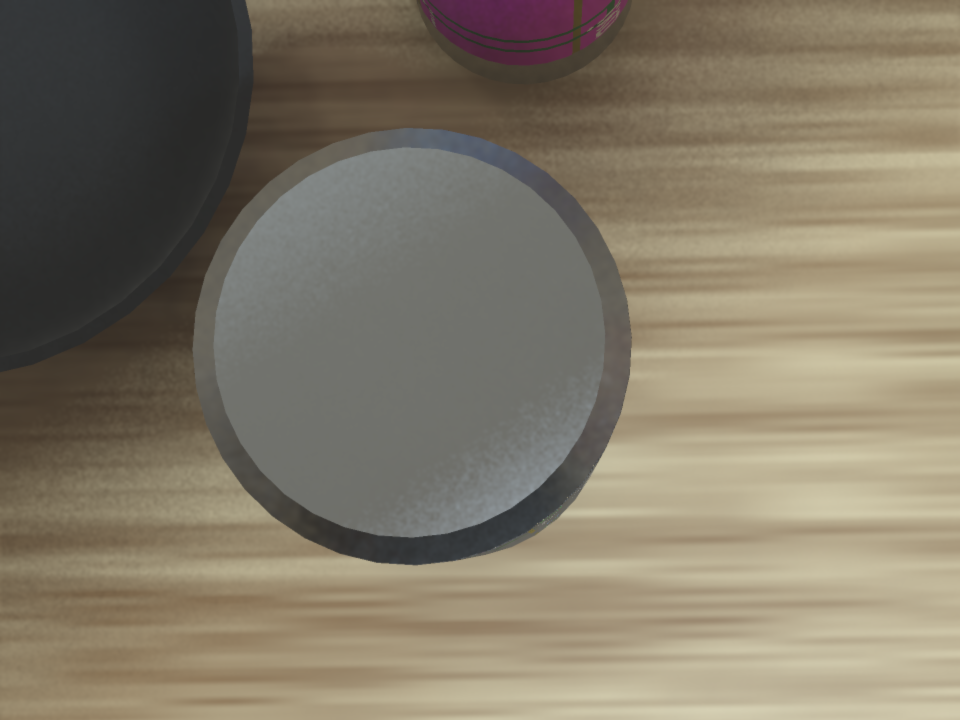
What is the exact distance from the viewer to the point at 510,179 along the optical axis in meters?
0.241

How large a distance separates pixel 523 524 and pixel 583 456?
0.013 m

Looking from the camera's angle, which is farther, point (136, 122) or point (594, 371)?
point (136, 122)

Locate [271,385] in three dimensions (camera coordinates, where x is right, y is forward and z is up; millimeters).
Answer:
(-31, 239, -4)

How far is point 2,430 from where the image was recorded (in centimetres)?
36.5

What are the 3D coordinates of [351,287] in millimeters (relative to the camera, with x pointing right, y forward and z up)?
(-19, 241, 11)

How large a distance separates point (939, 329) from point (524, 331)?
152 mm

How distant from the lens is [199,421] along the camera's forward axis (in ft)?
1.190

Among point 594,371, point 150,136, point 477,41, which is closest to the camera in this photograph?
point 594,371

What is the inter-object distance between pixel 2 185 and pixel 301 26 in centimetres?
7.7

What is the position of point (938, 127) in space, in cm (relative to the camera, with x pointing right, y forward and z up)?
(10.2, 36.2, 5.2)

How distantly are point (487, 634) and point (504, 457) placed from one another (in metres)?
0.127

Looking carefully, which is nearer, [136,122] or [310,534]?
[310,534]

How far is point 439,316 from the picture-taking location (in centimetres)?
23.9

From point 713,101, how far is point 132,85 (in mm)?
131

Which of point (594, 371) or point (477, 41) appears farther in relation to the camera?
point (477, 41)

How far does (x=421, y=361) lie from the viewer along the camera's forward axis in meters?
0.239

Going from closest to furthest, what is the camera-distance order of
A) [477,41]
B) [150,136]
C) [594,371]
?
[594,371] → [477,41] → [150,136]

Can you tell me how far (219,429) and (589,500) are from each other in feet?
0.437

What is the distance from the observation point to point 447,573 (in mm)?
357

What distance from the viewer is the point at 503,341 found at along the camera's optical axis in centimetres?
23.9

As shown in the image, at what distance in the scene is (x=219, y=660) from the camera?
14.04 inches

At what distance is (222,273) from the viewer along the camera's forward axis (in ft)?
0.796
